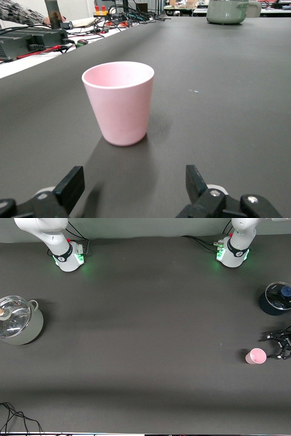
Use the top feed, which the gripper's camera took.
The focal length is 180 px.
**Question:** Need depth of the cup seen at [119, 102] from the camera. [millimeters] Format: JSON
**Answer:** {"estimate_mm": 167}

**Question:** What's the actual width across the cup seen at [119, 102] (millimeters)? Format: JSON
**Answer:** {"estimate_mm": 64}

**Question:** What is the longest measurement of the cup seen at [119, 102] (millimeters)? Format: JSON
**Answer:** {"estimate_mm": 98}

